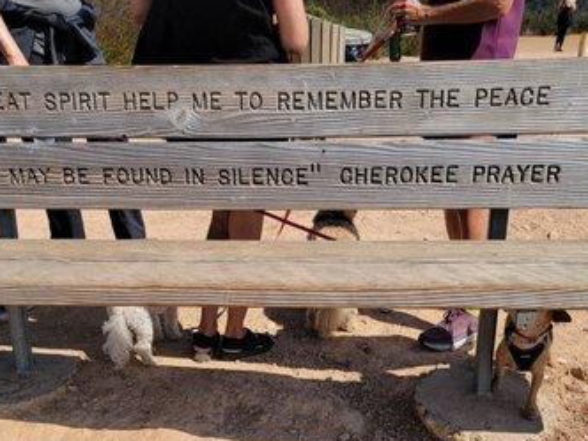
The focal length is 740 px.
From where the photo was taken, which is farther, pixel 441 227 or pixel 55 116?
pixel 441 227

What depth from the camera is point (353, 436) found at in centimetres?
261

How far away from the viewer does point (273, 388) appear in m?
2.88

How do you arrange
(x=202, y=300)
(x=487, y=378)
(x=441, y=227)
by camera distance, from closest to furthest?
(x=202, y=300)
(x=487, y=378)
(x=441, y=227)

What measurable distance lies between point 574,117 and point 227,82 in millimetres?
1177

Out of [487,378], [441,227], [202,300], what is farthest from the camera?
[441,227]

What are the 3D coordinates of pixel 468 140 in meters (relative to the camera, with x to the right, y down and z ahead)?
(0.60, -0.28, 2.59)

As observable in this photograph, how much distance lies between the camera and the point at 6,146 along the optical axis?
2.68m

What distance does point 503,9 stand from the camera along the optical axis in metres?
2.71

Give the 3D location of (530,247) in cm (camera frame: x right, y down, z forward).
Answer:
(78, 9, 250)

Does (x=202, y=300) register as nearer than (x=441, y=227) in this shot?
Yes

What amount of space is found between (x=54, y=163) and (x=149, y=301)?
77cm

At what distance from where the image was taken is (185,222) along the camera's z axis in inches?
187

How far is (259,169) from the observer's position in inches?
105

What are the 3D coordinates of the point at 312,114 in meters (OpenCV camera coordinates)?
(0.06, -0.37, 2.59)

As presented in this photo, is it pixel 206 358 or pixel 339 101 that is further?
pixel 206 358

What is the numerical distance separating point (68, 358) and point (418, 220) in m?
2.59

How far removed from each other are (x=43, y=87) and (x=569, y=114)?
1.82 metres

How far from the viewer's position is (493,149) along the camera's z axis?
2.57 metres

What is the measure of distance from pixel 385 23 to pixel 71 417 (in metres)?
1.95

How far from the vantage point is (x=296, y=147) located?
263cm

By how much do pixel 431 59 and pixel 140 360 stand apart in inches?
67.3

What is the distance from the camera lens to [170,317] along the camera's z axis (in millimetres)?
3246
